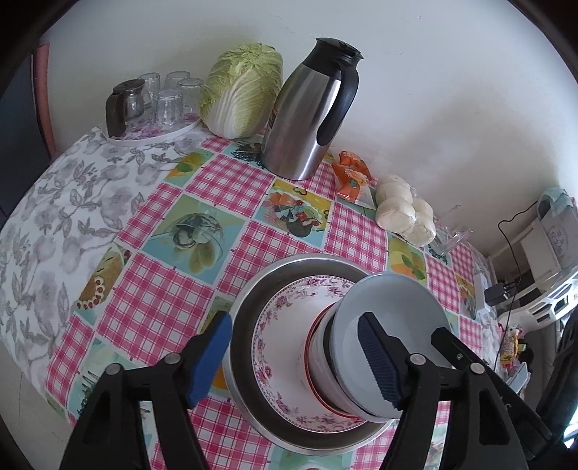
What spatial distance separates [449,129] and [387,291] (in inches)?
20.33

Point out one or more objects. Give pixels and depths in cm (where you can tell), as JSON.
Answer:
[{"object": "grey bowl", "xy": [394, 332]}, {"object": "cabbage", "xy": [242, 87], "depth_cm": 29.5}, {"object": "metal basin", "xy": [249, 299], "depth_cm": 21.9}, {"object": "floral plate", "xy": [284, 325], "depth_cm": 24.1}, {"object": "steel jug", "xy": [306, 119], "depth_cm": 31.5}]

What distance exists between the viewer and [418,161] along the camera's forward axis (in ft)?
1.626

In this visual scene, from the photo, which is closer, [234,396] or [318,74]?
[234,396]

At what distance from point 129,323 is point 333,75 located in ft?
1.440

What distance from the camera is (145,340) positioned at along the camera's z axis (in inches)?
8.03

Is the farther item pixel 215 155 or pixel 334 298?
pixel 215 155

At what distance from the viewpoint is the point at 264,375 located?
7.66 inches

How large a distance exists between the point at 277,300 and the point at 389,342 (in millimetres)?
163

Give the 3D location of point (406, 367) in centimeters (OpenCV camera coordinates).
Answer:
(4.2, 4.1, 6.7)

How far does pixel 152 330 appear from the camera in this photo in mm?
214

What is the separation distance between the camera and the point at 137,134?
1.110 ft

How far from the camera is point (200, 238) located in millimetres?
294

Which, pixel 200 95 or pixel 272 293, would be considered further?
pixel 200 95

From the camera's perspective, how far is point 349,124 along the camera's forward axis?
475 millimetres

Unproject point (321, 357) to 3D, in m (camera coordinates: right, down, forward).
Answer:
(0.019, 0.070, 0.138)

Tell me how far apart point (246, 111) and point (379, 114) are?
316 millimetres

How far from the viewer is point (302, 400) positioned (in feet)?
0.663
